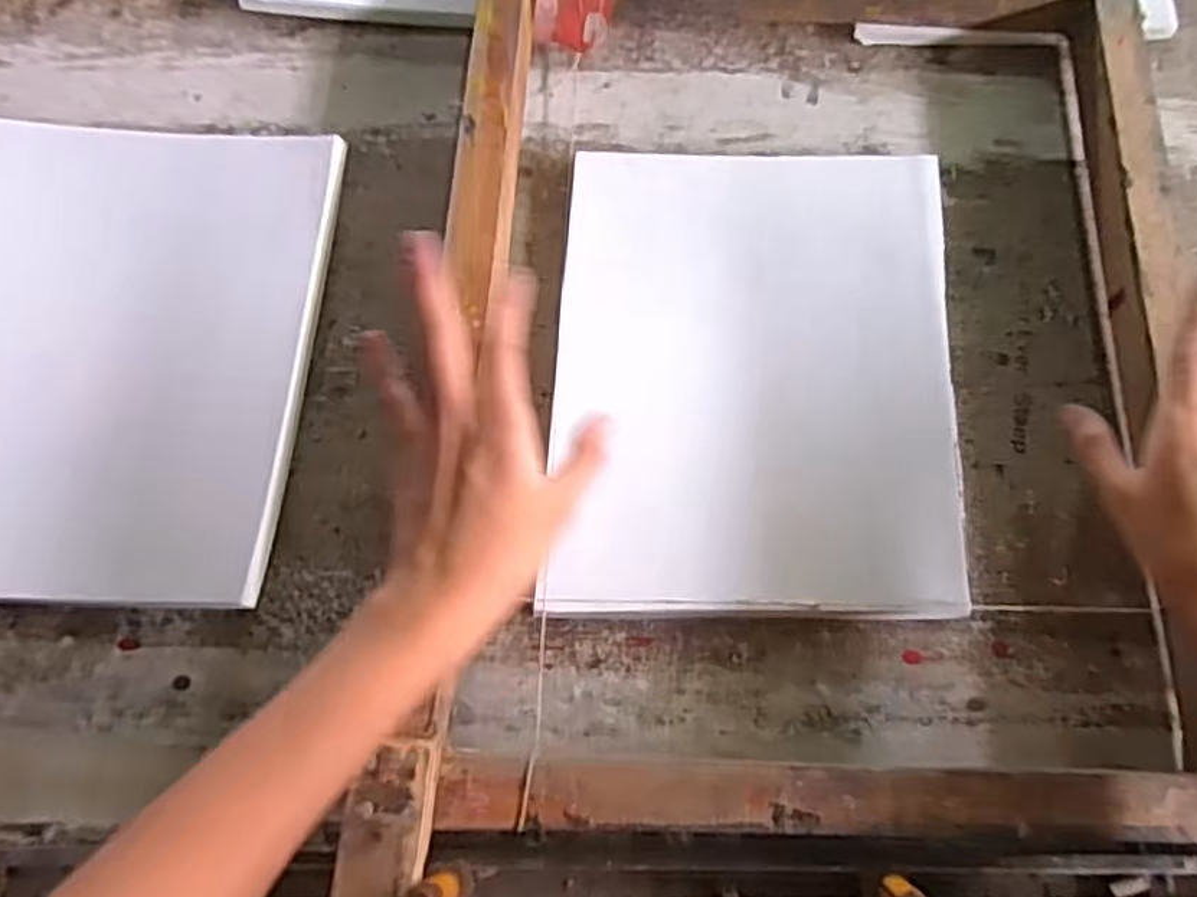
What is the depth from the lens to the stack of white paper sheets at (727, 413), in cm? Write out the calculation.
Opposite edges: (750, 155), (750, 613)
Real size across the line of sight ~ 25.4 cm
Size in pixels = 613 - 155 = 458 px
Focal length ~ 880 px
Distance = focal length * real size / size in pixels = 880 * 25.4 / 458 = 48.8 cm
